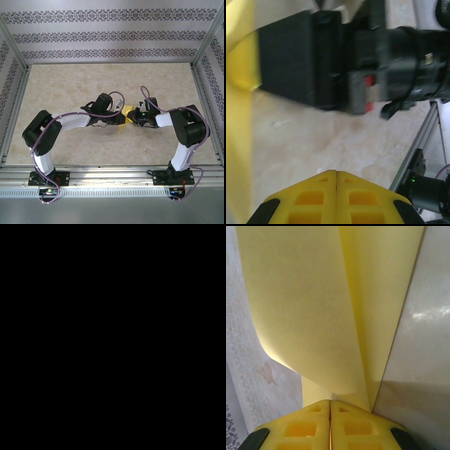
Depth check: which is nearer the camera, the sheet at [321, 305] or the surface at [246, 306]?
a. the sheet at [321, 305] b. the surface at [246, 306]
Answer:
a
Depth check: which is nearer the camera, the surface at [337, 406] or the surface at [249, 424]?
a. the surface at [337, 406] b. the surface at [249, 424]
Answer:
a
Depth check: which is nearer the camera, the surface at [380, 361] or the surface at [269, 389]?
a. the surface at [269, 389] b. the surface at [380, 361]
Answer:
b
What's the distance from my viewpoint to the surface at [340, 327]?
a. 3.6 cm b. 7.3 cm
Answer:
b
